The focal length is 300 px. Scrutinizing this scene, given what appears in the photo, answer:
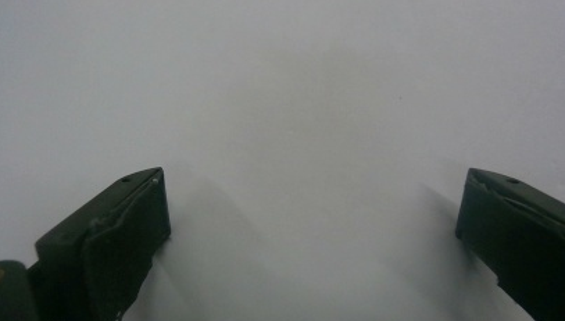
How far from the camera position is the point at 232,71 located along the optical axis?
128mm

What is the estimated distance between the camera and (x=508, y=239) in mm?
67

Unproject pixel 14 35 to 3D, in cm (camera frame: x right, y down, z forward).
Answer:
(-12.3, -5.8, 13.9)

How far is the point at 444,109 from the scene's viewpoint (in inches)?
4.68

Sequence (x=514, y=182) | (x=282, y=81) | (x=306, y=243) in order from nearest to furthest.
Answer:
(x=514, y=182) < (x=306, y=243) < (x=282, y=81)

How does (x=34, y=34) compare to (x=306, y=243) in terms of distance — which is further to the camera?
(x=34, y=34)

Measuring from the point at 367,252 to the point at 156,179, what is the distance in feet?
0.21

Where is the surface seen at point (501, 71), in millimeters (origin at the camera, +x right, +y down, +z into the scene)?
(94, -38, 127)

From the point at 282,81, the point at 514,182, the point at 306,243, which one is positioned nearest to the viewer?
the point at 514,182

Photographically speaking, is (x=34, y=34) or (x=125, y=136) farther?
(x=34, y=34)

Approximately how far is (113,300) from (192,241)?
1.49 inches

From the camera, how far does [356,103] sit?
120 mm

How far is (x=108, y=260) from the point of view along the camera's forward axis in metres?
0.06

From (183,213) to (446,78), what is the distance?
0.12 metres

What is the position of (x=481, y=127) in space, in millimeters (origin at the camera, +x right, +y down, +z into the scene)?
(77, -13, 115)

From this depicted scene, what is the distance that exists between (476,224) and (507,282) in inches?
0.56

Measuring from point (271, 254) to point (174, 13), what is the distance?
123 millimetres

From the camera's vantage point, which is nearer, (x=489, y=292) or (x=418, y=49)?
(x=489, y=292)

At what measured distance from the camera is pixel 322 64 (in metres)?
0.13

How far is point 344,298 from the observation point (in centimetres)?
8.9

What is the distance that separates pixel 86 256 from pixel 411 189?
0.09 meters

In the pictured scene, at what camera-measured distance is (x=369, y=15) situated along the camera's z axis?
0.470 feet

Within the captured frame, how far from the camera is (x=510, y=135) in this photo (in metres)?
0.11
